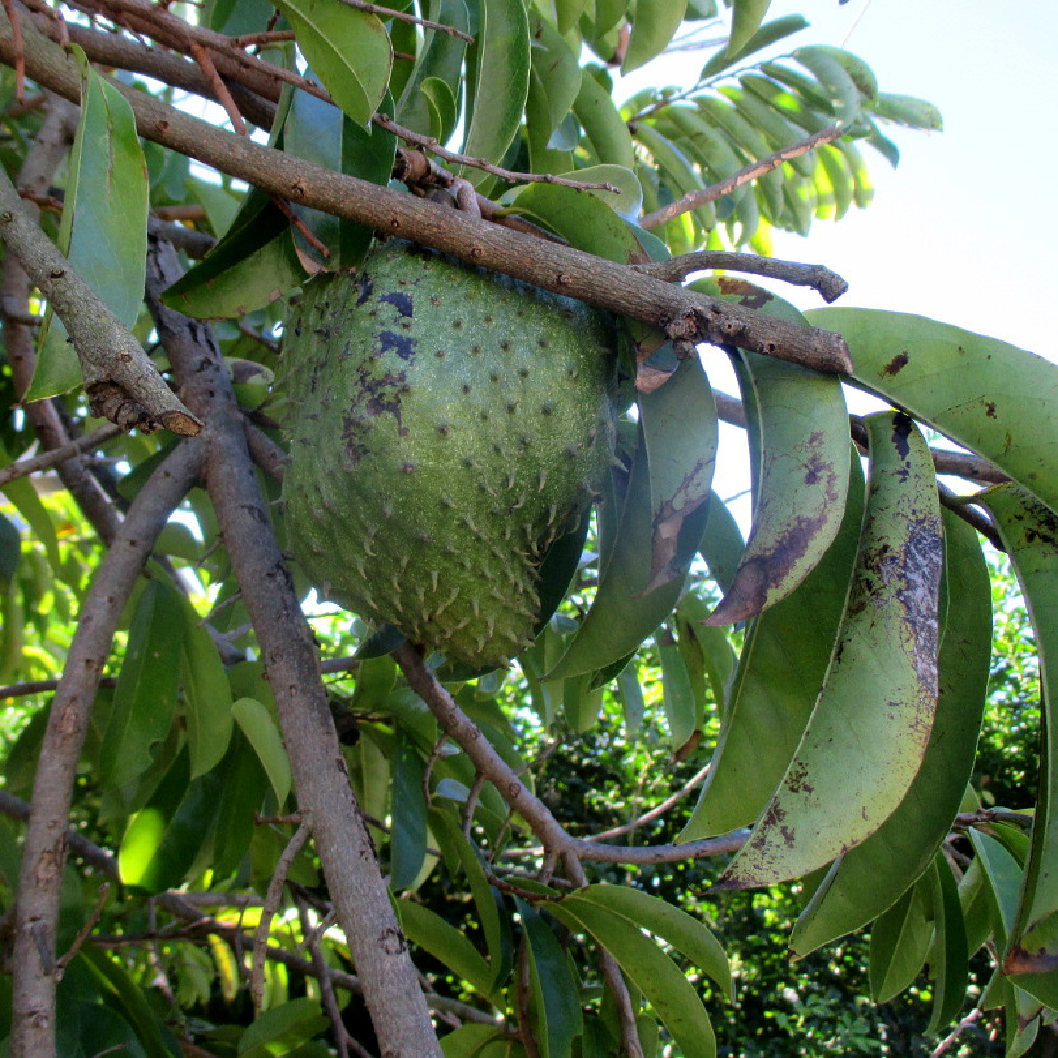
How far into the scene is the green spiky fruit at pixel (441, 445), counting from the camera, in centimeters?
about 63.7 centimeters
How far into the scene is the thin twig at pixel (740, 176), counting from the camera, in centimeters?
about 75.4 centimeters
How far into the scene is the green leaf at pixel (864, 676), counting from the camera, in centimeters?
about 51.2 centimeters
How far into the scene is the point at (762, 395), counting from the camera, in centimeters?
about 56.2 centimeters
How far into the scene is the point at (438, 428), counting from the camera, in centimeters?
about 63.7 centimeters
